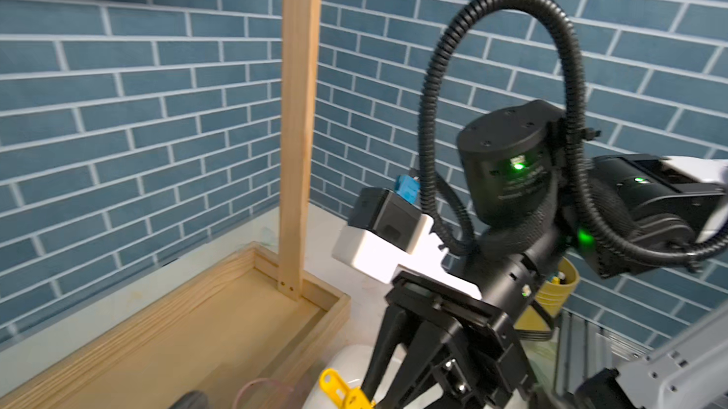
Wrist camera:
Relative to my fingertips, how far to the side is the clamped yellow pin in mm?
left 9
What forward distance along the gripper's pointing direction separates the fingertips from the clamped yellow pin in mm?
73
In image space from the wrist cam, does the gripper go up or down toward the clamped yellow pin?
down
